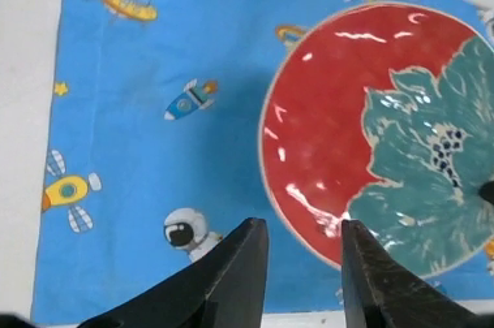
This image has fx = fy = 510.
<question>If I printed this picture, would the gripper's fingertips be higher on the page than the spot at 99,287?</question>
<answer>Yes.</answer>
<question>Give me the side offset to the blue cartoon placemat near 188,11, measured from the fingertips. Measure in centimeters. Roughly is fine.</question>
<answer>I'd say 11 centimeters to the left.</answer>
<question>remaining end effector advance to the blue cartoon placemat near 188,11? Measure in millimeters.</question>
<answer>The blue cartoon placemat near 188,11: 316 millimeters.</answer>
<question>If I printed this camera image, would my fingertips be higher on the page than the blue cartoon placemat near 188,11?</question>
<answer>No.</answer>
